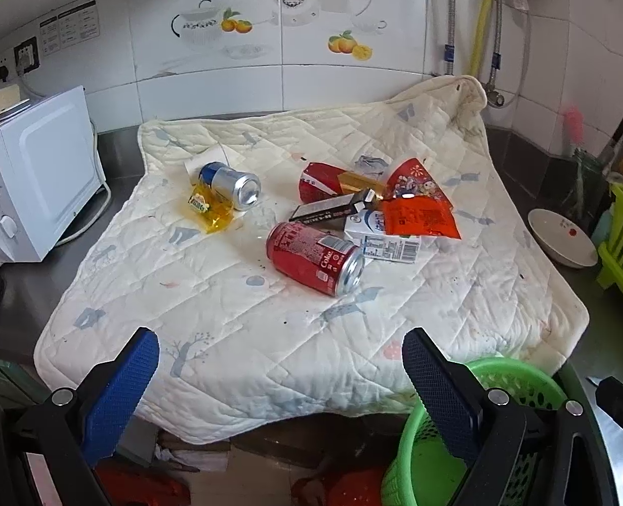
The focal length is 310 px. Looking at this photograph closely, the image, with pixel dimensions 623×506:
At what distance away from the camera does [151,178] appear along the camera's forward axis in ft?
1.997

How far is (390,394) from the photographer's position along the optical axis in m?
0.338

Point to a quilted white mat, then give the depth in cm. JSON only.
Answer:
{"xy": [228, 312], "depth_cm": 35.2}

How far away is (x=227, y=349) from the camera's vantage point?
31.3 centimetres

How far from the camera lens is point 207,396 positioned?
0.295 meters

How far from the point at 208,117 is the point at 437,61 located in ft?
1.802

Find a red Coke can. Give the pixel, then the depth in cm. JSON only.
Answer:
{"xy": [315, 259], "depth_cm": 34.9}

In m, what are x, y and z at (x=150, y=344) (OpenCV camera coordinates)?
(-0.059, 0.035, 0.101)

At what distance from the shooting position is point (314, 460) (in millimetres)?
825

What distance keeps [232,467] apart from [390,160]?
989mm

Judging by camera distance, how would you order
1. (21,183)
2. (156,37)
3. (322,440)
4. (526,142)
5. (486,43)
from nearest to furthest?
(21,183) < (156,37) < (486,43) < (526,142) < (322,440)

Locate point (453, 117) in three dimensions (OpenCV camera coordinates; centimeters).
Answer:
(30.6, -28.0, 56.4)

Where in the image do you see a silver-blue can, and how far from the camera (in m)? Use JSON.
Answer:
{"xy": [231, 185], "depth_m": 0.479}

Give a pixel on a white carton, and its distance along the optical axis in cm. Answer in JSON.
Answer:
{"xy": [382, 241], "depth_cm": 41.3}

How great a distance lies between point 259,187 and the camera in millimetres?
518

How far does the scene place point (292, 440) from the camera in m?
0.813

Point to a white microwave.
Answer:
(5, 191)

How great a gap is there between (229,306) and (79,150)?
465mm

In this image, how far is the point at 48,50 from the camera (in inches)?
16.08

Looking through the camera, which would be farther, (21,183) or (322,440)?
(322,440)

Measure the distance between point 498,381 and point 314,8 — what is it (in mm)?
736

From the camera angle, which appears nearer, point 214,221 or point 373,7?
point 214,221

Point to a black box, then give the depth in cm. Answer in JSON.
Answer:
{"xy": [329, 208], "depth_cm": 44.0}
